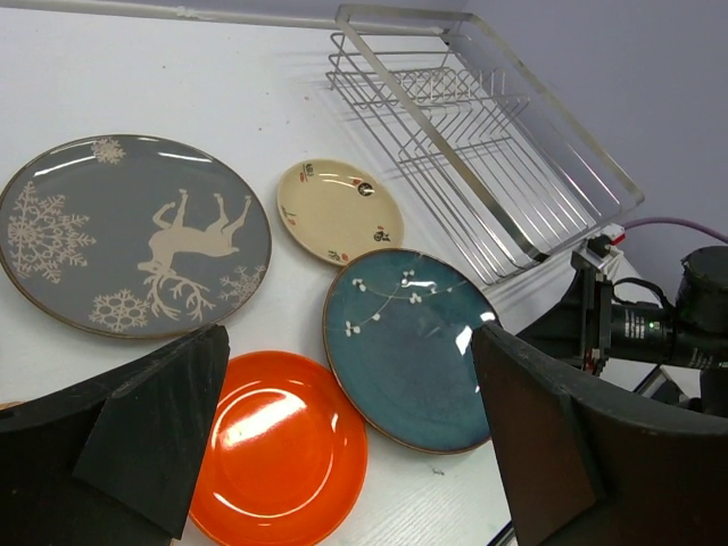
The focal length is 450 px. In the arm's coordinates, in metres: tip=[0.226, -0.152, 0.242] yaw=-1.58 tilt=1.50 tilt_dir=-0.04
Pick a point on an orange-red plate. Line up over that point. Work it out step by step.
Orange-red plate: pixel (284, 465)
Where the gripper would land: (233, 467)
Offset right in the picture ~ 0.039 m
Offset up in the picture ~ 0.004 m
Picture right, in the arm's axes = (cos(yaw), sin(yaw)) = (cos(-1.58), sin(-1.58)) = (-0.009, -1.000)
Picture up, in the arm's axes = (-sin(yaw), cos(yaw)) = (1.000, -0.009)
Move = offset right * picture right + offset up * picture up = 0.039 * (-0.009, -1.000) + 0.004 * (1.000, -0.009) = (0.004, -0.039) m
New position = tip + move = (0.226, -0.152) + (0.004, -0.039) = (0.230, -0.191) m
Distance to move = sqrt(0.004**2 + (-0.039)**2) = 0.039 m
Lined up before moving (within 0.02 m)? 0.039 >= 0.02, so no
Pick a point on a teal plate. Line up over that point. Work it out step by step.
Teal plate: pixel (403, 313)
Where the gripper would land: (233, 467)
Offset right in the picture ~ 0.147 m
Offset up in the picture ~ 0.164 m
Picture right, in the arm's axes = (cos(yaw), sin(yaw)) = (cos(-1.58), sin(-1.58)) = (-0.009, -1.000)
Picture up, in the arm's axes = (-sin(yaw), cos(yaw)) = (1.000, -0.009)
Move = offset right * picture right + offset up * picture up = 0.147 * (-0.009, -1.000) + 0.164 * (1.000, -0.009) = (0.163, -0.148) m
New position = tip + move = (0.226, -0.152) + (0.163, -0.148) = (0.389, -0.300) m
Distance to move = sqrt(0.163**2 + (-0.148)**2) = 0.220 m
Lined up before moving (within 0.02 m)? 0.220 >= 0.02, so no
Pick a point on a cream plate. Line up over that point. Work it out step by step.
Cream plate: pixel (337, 211)
Where the gripper would land: (233, 467)
Offset right in the picture ~ 0.070 m
Offset up in the picture ~ 0.282 m
Picture right, in the arm's axes = (cos(yaw), sin(yaw)) = (cos(-1.58), sin(-1.58)) = (-0.009, -1.000)
Picture up, in the arm's axes = (-sin(yaw), cos(yaw)) = (1.000, -0.009)
Move = offset right * picture right + offset up * picture up = 0.070 * (-0.009, -1.000) + 0.282 * (1.000, -0.009) = (0.281, -0.073) m
New position = tip + move = (0.226, -0.152) + (0.281, -0.073) = (0.507, -0.225) m
Distance to move = sqrt(0.281**2 + (-0.073)**2) = 0.290 m
Lined up before moving (within 0.02 m)? 0.290 >= 0.02, so no
